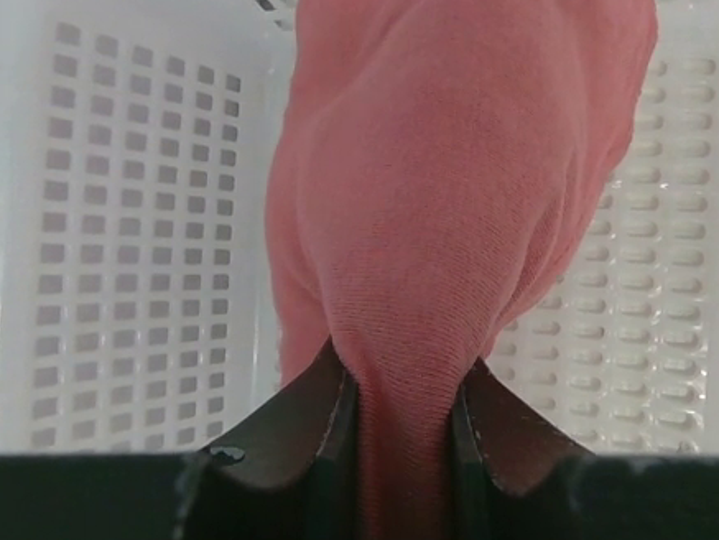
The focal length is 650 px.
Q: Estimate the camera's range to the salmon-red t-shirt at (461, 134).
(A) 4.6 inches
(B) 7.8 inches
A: A
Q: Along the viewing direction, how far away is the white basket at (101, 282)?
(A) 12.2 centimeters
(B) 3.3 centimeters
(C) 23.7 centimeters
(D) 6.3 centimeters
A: C
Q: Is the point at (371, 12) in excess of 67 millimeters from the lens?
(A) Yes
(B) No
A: A
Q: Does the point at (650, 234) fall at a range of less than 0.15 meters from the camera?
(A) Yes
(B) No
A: B
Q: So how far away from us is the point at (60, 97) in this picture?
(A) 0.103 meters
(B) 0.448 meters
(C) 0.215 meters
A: C
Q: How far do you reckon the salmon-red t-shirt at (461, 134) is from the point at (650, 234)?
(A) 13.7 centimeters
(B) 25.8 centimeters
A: A
